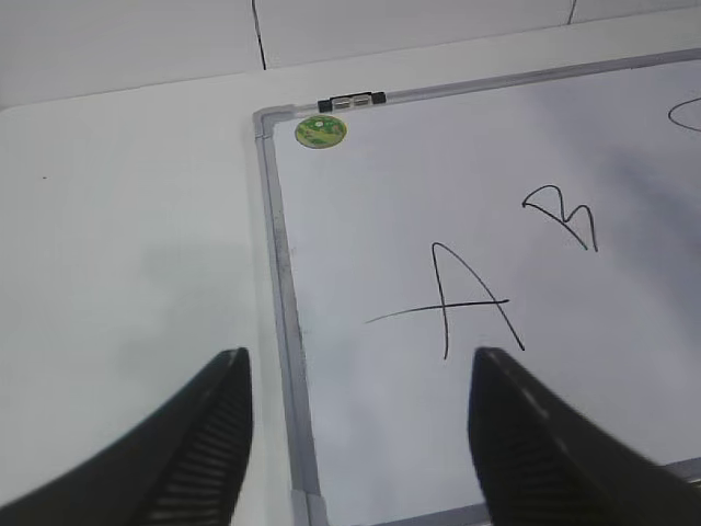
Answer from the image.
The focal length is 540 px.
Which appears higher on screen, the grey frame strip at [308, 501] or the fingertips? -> The fingertips
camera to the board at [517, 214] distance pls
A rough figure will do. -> 48 centimetres
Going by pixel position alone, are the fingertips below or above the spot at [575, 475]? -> Above
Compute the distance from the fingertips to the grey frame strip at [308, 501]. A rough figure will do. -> 25 centimetres
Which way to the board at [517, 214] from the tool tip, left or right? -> Right
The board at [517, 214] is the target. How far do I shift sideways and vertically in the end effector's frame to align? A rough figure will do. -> Right 14 centimetres and down 8 centimetres
